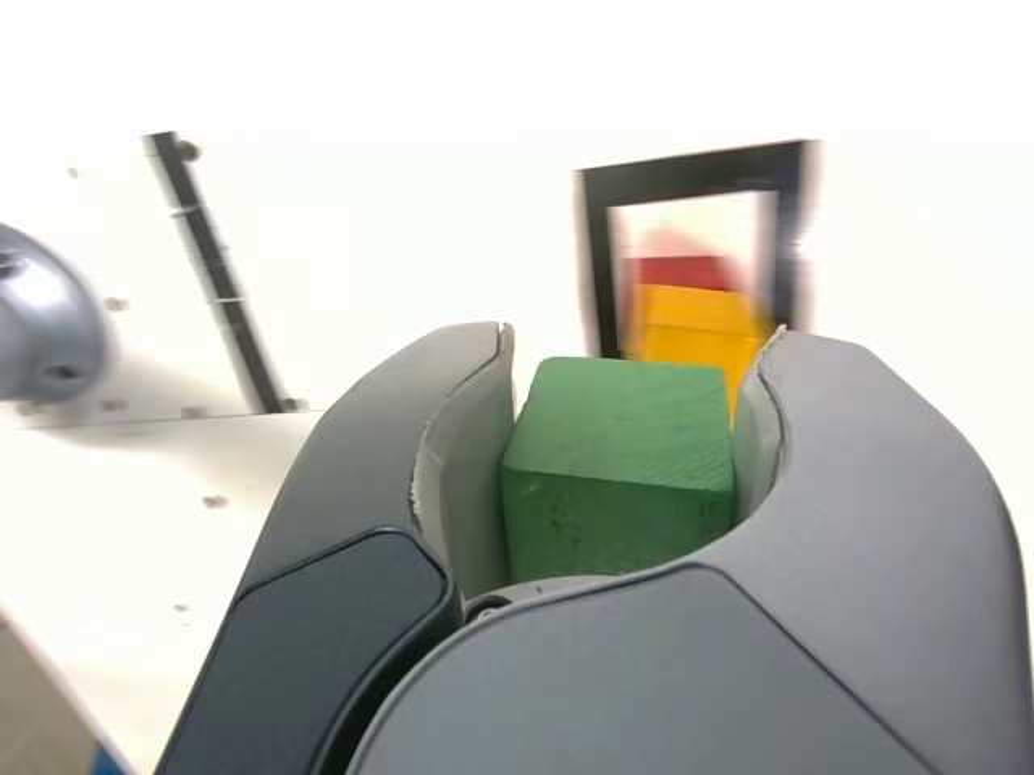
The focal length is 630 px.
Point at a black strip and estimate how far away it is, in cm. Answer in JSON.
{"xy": [228, 297], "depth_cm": 32.1}
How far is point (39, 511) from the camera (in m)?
0.421
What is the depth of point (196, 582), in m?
0.438
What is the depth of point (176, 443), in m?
0.375
